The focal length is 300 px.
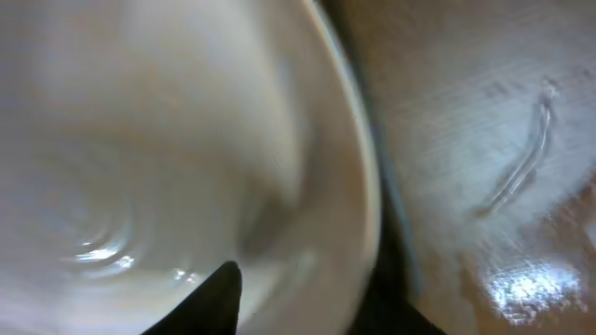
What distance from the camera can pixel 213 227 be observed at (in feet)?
0.339

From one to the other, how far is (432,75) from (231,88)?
0.056m

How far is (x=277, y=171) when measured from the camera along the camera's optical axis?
0.304 ft

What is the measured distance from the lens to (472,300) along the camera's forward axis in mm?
114

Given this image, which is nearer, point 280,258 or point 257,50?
point 257,50

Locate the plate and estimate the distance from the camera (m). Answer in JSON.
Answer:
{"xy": [141, 140], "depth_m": 0.097}

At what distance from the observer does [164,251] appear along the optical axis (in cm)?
10.8

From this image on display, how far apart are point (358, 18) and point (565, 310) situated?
0.432 ft

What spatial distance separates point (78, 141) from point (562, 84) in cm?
14.5

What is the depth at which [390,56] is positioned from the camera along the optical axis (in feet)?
0.257

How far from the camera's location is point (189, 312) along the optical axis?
0.205ft

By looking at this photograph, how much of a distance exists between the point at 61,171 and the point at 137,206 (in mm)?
27

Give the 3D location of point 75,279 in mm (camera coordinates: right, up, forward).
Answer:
(-84, -43, 114)

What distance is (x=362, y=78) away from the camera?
0.081 metres

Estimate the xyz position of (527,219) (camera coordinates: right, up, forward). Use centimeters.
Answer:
(7.8, -1.8, 10.0)

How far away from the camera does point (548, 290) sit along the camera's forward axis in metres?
0.111

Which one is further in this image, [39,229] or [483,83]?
[39,229]
